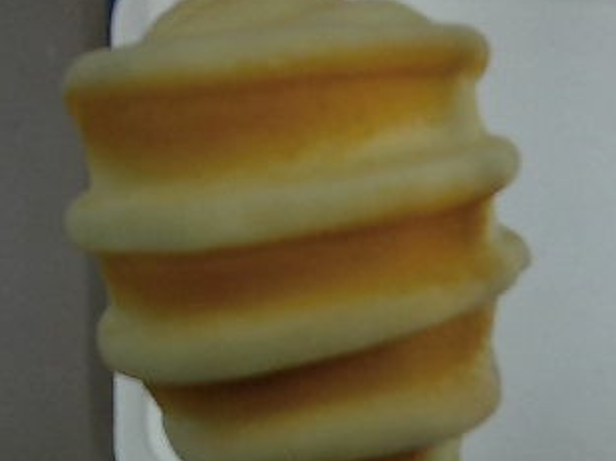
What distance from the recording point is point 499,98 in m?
0.332

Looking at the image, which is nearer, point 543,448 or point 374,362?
point 374,362

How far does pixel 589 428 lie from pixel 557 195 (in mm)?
100

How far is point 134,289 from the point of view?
0.123m

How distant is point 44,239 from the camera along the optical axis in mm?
332

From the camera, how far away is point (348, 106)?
0.391 ft

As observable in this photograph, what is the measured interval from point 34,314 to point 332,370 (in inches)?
9.46

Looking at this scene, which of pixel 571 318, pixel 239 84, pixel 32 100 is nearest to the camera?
pixel 239 84

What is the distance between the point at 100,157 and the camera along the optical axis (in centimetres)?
12.2

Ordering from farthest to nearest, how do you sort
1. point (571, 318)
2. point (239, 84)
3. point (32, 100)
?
point (571, 318), point (32, 100), point (239, 84)

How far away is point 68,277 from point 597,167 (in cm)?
19.8

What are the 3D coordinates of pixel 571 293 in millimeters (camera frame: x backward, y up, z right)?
(-361, -24, 100)

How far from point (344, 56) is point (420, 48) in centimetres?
1.1

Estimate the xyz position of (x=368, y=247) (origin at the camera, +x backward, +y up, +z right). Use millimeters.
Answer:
(-121, -2, 8)

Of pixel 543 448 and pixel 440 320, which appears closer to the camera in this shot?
pixel 440 320

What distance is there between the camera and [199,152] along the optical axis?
11.7 cm

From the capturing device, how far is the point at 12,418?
35.4 cm

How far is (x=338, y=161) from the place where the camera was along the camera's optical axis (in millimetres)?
120

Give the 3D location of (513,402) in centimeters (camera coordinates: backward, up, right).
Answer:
(-37.4, -6.8, 8.1)

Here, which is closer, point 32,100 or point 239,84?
point 239,84

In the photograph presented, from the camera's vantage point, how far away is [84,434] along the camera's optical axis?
1.182ft

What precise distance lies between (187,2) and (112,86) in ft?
0.061
